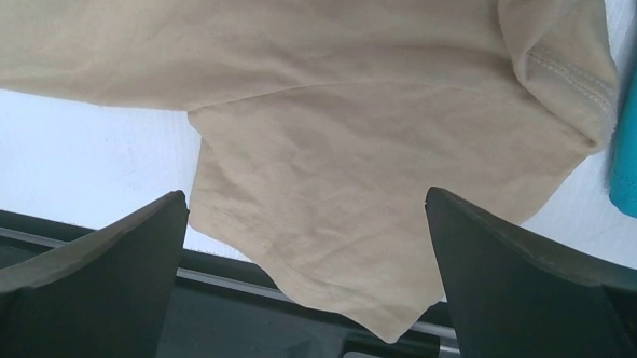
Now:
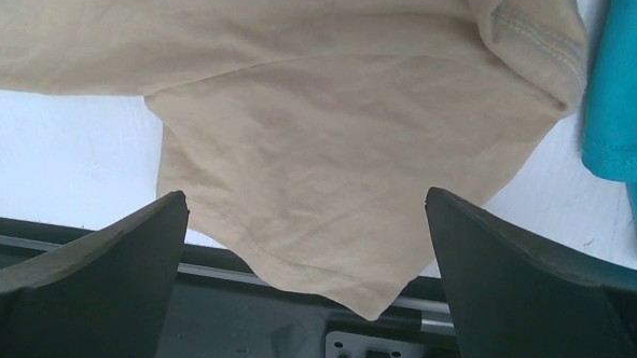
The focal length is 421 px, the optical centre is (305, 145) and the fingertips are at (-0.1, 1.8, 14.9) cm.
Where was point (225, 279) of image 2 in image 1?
[248, 292]
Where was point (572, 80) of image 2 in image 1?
[603, 118]
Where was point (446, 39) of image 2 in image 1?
[481, 73]
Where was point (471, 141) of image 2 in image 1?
[499, 172]
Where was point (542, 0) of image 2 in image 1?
[576, 42]
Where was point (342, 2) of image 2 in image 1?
[382, 34]
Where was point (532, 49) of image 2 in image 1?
[564, 87]
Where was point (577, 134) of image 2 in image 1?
[605, 171]
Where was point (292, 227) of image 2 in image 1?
[318, 244]
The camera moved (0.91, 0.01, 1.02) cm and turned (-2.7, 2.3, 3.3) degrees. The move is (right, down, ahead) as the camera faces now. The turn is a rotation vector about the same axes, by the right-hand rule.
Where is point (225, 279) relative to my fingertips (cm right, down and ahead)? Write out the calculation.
Match in image 1: (248, 292)
Lens distortion: small
Corrected for the turn = (248, 292) rotated by (2.7, -2.3, -3.3) degrees = (240, 274)
Disparity in x = 240 − 225 = 15 px
Pixels from centre = 240 − 305 = -65 px
Depth = (focal length × move right − pixels from centre × move ahead) ÷ disparity = (421 × 0.91 − (-65) × 1.02) ÷ 15 = (383.11 − (-66.3)) ÷ 15 = 449.41 ÷ 15 = 30.0 cm
Right of the camera = (x − centre x) × depth ÷ focal length = (225 − 305) × 30.0 ÷ 421 = -5.7 cm
Down from the camera = (y − centre y) × depth ÷ focal length = (279 − 145) × 30.0 ÷ 421 = 9.5 cm
From the fingertips = (right, down, depth) − fingertips = (-5.7, 9.5, 30.0) − (-0.1, 1.8, 14.9) = (-5.6, 7.7, 15.1) cm
Between the fingers? no
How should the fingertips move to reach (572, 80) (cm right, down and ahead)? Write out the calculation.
Match in image 1: (603, 118)
Lens distortion: small
Corrected for the turn = (603, 118) rotated by (2.7, -2.3, -3.3) degrees = (577, 83)
Disparity in x = 577 − 572 = 5 px, too small to triangulate
Depth ≈ 17.5 cm
Right of the camera ≈ 11.3 cm
Down from the camera ≈ -2.8 cm
From the fingertips = (right, down, depth) − fingertips = (11.3, -2.8, 17.5) − (-0.1, 1.8, 14.9) = (11.4, -4.6, 2.6) cm
Between the fingers? no
